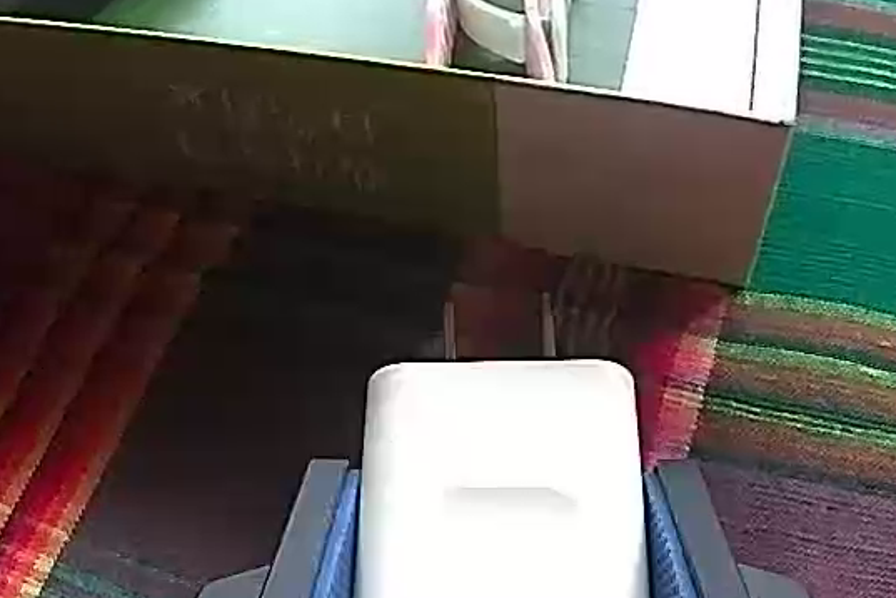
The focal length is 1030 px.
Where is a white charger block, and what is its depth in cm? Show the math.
Position in the image: (503, 535)
Opposite edges: (359, 544), (644, 540)
Apparent size = sqrt((644 - 359)^2 + (544 - 540)^2) = 285 px
Real size: about 3.1 cm
Distance from the camera = focal length * real size / apparent size = 1030 * 3.1 / 285 = 11.2 cm
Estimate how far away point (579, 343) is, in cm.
14.5
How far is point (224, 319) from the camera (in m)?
0.150
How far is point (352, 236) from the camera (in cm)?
15.8
